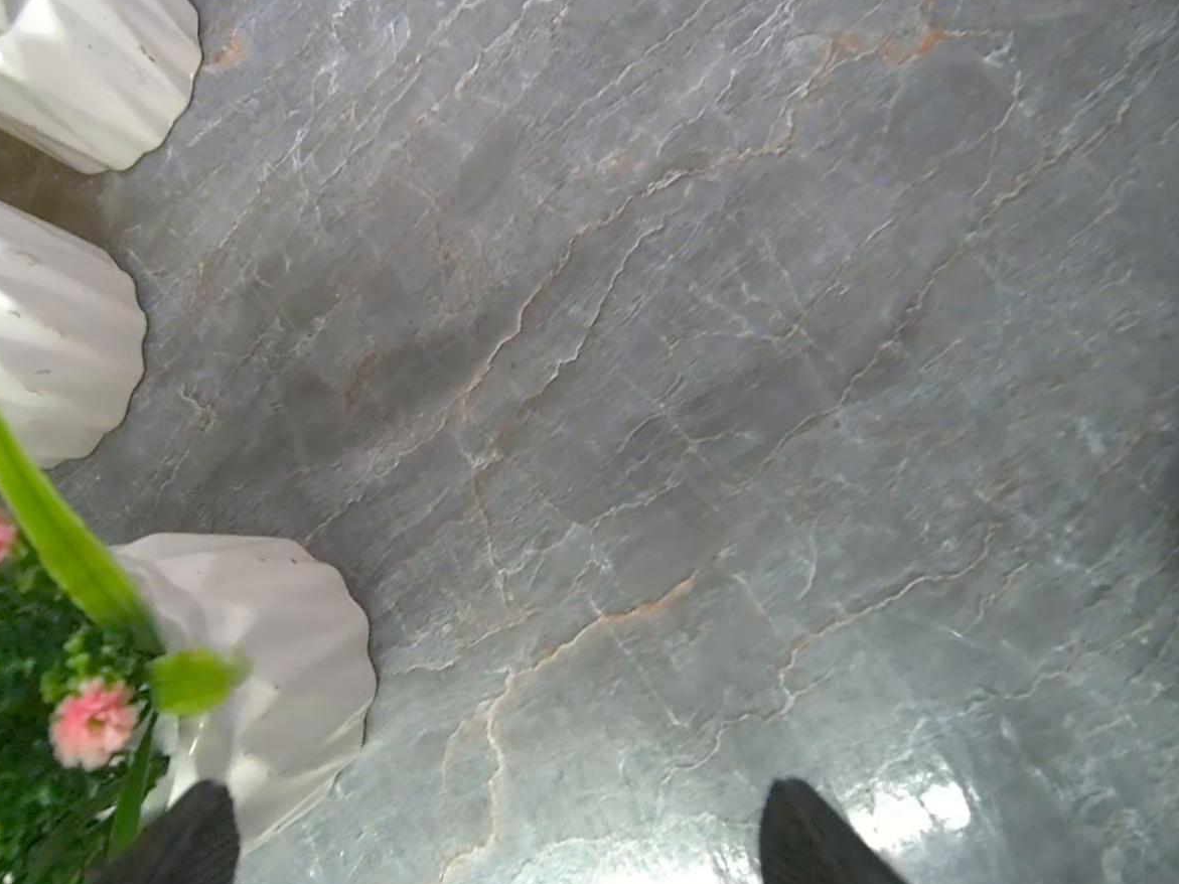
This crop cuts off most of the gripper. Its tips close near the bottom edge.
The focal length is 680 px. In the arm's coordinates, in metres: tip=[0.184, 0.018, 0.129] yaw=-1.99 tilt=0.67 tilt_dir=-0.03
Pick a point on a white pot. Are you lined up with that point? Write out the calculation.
White pot: pixel (60, 54)
Spot straight below the gripper: (606, 674)
Gap right in the image ≈ -0.180 m
Gap up in the image ≈ 0.195 m
Image right, in the arm's axes = (cos(yaw), sin(yaw)) = (cos(-1.99), sin(-1.99)) = (-0.407, -0.913)
Image up, in the arm's axes = (-sin(yaw), cos(yaw)) = (0.913, -0.407)
Move = gap right × image right + gap up × image up = -0.180 × (-0.407, -0.913) + 0.195 × (0.913, -0.407) = (0.251, 0.085) m
Target = tip + move = (0.184, 0.018) + (0.251, 0.085) = (0.435, 0.103) m
Distance to move = √(0.251² + 0.085²) = 0.265 m
Lined up (within 0.02 m)? 0.265 ≥ 0.02, so no
